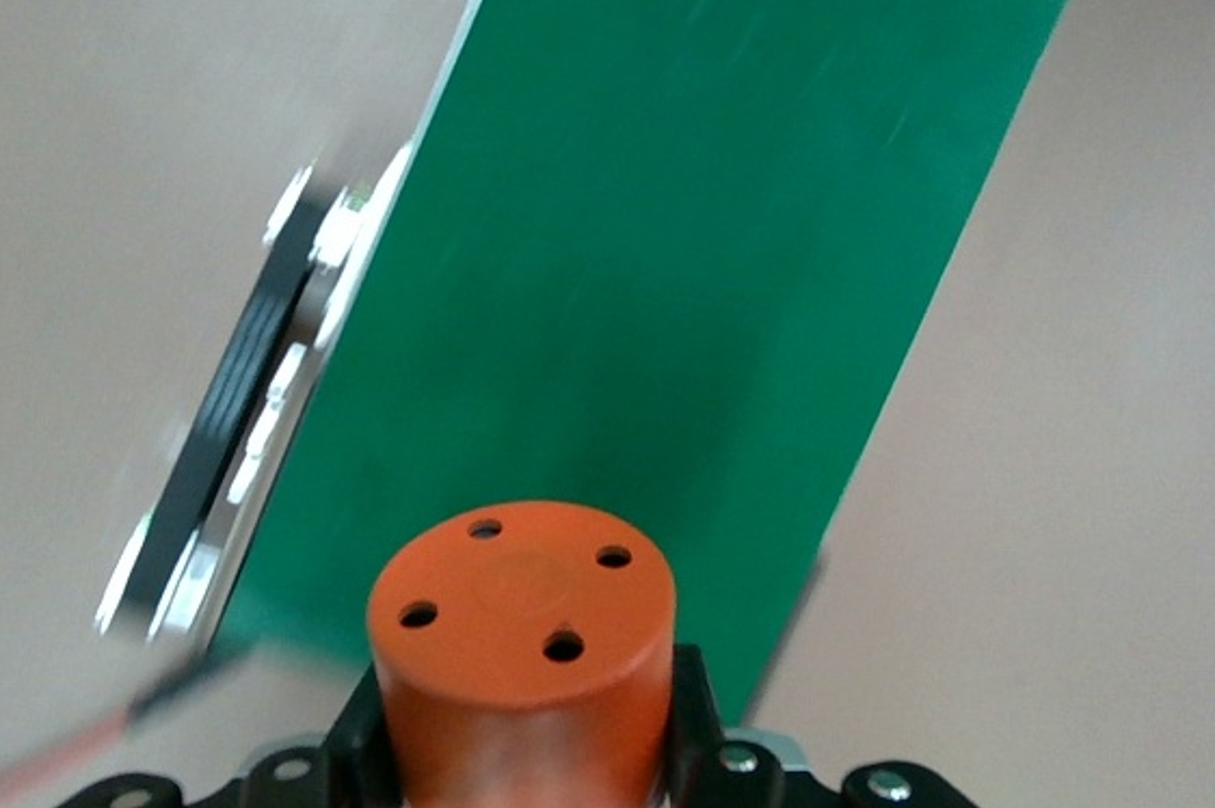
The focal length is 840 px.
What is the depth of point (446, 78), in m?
0.20
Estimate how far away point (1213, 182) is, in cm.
34.2
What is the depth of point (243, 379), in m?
0.22
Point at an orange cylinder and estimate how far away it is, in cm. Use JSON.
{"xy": [522, 618], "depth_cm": 11.4}
